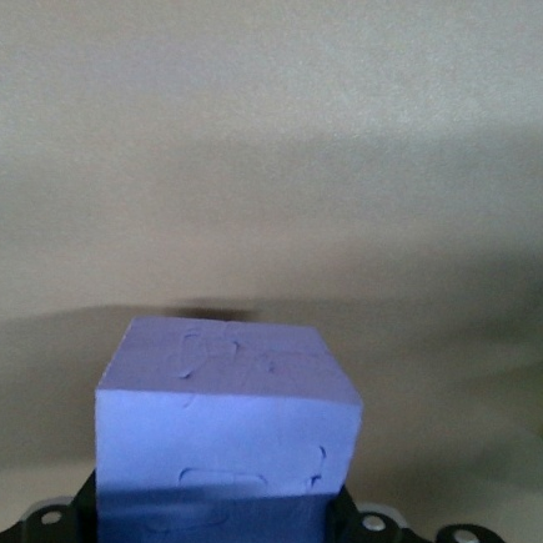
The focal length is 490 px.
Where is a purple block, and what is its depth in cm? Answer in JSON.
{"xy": [227, 421], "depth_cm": 11.0}
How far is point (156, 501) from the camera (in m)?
0.11
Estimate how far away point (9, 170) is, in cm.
16.6
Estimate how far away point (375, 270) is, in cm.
20.6
